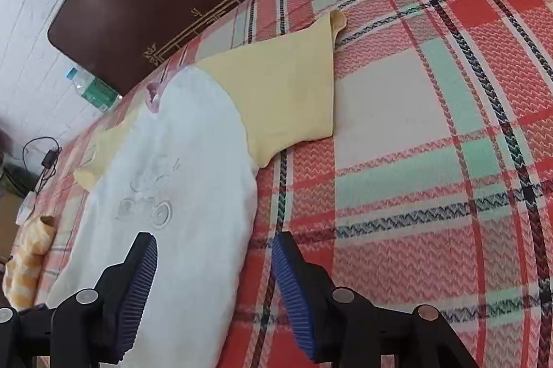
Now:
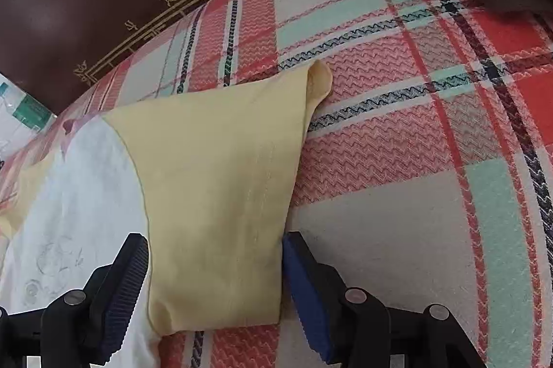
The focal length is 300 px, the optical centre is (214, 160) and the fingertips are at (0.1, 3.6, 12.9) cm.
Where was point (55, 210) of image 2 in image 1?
[147, 143]
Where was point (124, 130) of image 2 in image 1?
[215, 69]
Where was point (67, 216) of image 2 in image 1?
[162, 140]
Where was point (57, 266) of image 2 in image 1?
[152, 179]
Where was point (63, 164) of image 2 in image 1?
[153, 108]
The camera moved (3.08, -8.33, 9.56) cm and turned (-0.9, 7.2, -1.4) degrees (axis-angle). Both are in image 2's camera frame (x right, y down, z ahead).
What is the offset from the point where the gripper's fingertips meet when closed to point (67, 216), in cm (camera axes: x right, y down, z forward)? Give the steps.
Same point in image 1: (162, 140)
Lens distortion: too large to triangulate
Estimated depth ≈ 25.6 cm
Right of the camera ≈ -13.9 cm
Down from the camera ≈ 5.4 cm
Offset = (right, down, depth) - fingertips = (-13.9, 5.4, 25.6) - (0.1, 3.6, 12.9) = (-14.0, 1.8, 12.7) cm
Between the fingers? no
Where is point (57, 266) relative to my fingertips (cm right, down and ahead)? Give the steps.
Same point in image 1: (152, 179)
Lens distortion: too large to triangulate
Estimated depth ≈ 23.5 cm
Right of the camera ≈ -14.4 cm
Down from the camera ≈ 9.8 cm
Offset = (right, down, depth) - fingertips = (-14.4, 9.8, 23.5) - (0.1, 3.6, 12.9) = (-14.5, 6.2, 10.6) cm
Between the fingers? no
